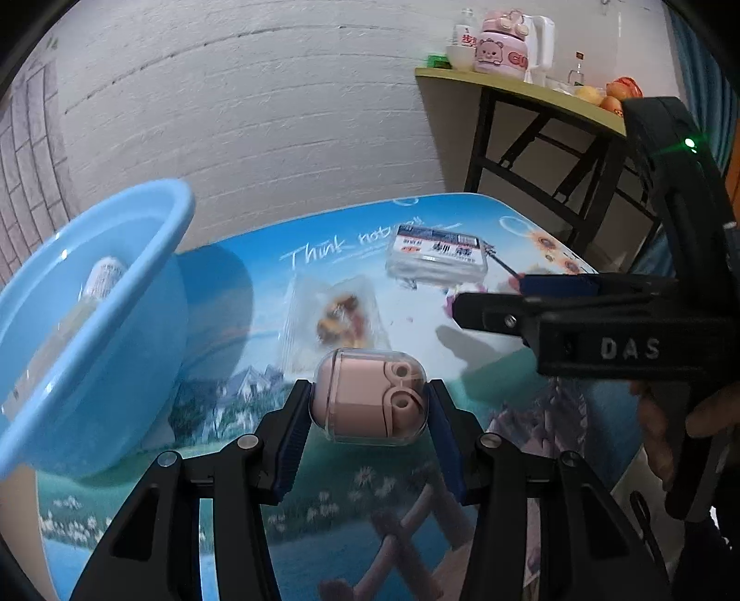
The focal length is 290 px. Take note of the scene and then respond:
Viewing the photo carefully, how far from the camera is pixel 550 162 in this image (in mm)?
608

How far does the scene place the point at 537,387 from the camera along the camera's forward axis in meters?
0.15

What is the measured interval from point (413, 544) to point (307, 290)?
0.18 meters

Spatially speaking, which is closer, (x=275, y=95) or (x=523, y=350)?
(x=523, y=350)

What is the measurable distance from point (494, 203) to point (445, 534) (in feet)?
1.27

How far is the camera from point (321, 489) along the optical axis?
0.12 meters

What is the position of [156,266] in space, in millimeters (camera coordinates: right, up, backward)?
(-81, 18, -85)

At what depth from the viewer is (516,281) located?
0.752 feet

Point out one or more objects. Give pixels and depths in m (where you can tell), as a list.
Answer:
- small white bottle (104, 277)
- pink earbud case (368, 402): 0.102 m
- blue basin (97, 317)

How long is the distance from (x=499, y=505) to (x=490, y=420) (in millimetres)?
99

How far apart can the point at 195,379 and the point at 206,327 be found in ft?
0.15

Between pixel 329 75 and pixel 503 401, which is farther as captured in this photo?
pixel 329 75

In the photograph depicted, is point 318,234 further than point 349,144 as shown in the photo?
No

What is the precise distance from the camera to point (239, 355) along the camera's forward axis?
17.0cm

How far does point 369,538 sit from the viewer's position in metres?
0.10

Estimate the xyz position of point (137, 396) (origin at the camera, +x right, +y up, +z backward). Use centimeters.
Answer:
(-11.3, -4.0, -10.0)

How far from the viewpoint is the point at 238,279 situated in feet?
0.73

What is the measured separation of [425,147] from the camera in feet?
2.33
